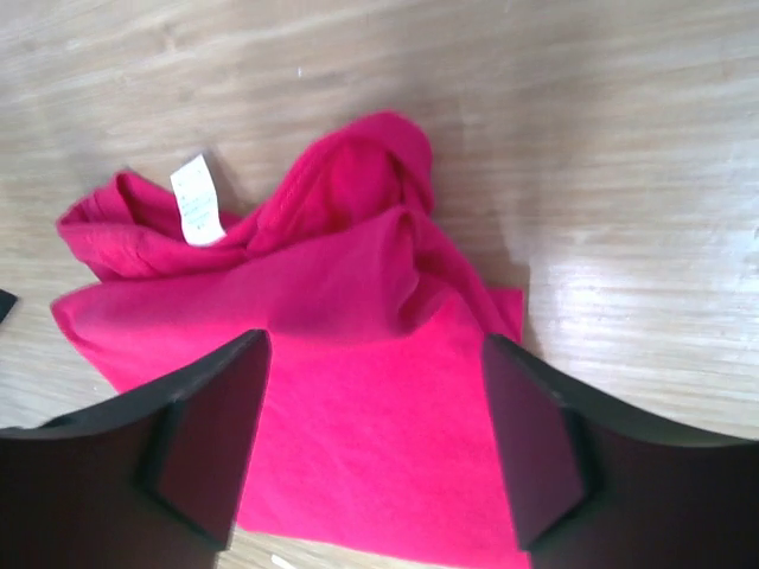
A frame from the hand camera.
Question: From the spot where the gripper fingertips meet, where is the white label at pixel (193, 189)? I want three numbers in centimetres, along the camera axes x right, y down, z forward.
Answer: (-8.8, -6.4, 7.5)

